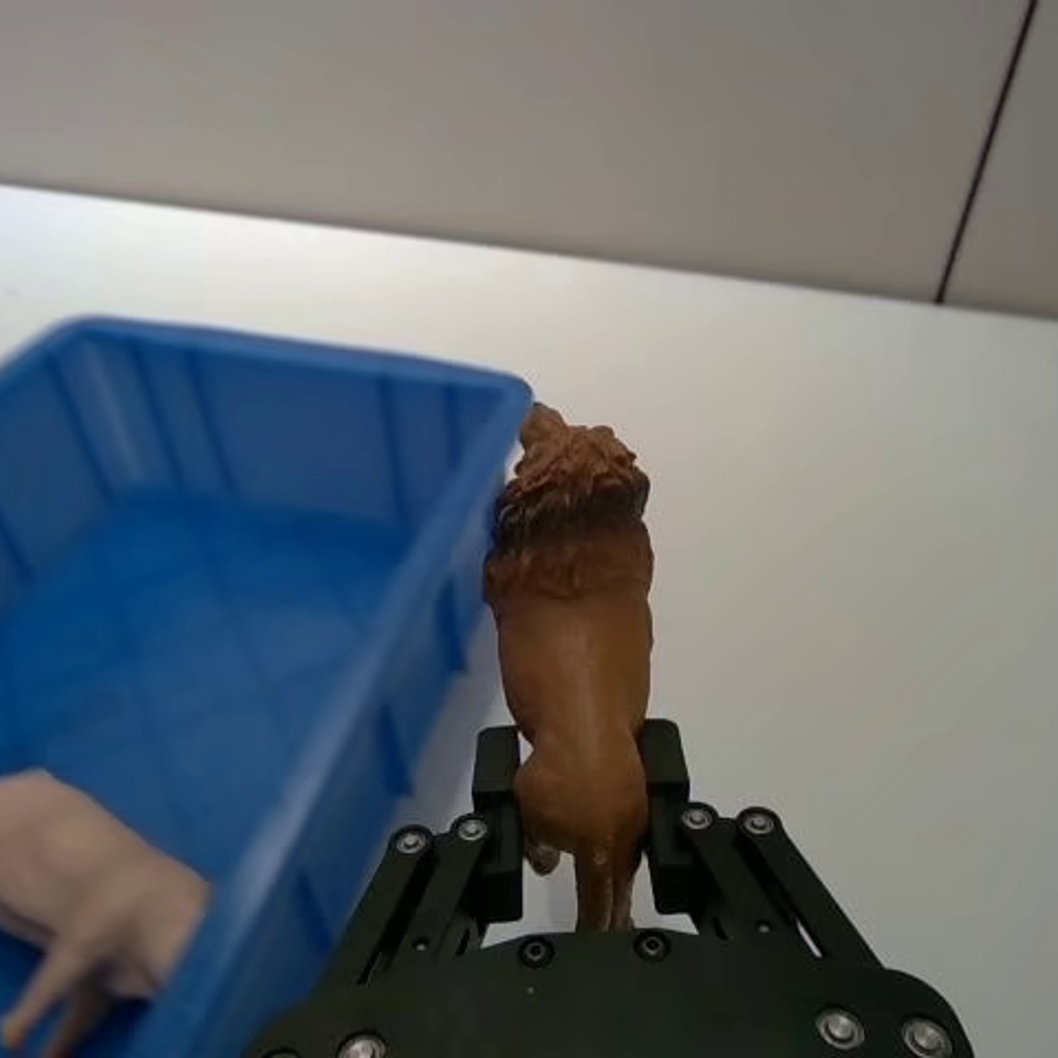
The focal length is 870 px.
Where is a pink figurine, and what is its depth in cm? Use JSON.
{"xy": [40, 880], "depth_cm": 19.0}
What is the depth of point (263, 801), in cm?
24.1
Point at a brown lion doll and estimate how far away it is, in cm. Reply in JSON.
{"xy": [571, 598], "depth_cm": 16.5}
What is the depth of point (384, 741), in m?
0.220
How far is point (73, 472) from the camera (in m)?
0.312
